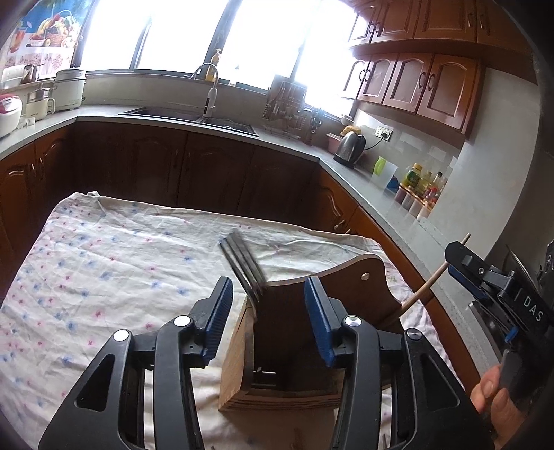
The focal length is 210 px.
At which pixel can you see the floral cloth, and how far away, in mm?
(104, 263), 245 mm

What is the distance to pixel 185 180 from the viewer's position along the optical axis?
1.076m

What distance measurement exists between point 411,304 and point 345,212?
74.4cm

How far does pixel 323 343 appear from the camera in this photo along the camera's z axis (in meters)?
0.077

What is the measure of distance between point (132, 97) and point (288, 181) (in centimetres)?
135.0

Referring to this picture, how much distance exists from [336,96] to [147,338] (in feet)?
6.386

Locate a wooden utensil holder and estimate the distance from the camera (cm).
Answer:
(277, 346), 16.6 cm

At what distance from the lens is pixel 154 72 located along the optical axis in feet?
3.919

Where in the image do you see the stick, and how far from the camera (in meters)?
[429,280], 0.146 meters

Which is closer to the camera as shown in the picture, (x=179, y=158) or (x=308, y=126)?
(x=179, y=158)

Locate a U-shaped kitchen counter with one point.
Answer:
(365,187)

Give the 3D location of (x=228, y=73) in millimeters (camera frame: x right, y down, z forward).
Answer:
(-279, -1137, 1264)

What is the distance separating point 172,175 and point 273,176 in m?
0.545

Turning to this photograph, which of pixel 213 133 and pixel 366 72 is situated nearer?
pixel 213 133

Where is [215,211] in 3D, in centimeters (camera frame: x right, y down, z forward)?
(-29.9, -9.0, 122.2)

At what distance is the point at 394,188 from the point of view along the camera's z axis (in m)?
1.136

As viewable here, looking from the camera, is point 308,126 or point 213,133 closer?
point 213,133

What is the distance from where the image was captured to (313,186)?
1140 millimetres

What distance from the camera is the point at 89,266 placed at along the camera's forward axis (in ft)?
0.749

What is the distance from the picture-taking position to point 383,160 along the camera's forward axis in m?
1.008

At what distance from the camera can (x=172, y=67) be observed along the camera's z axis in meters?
1.236
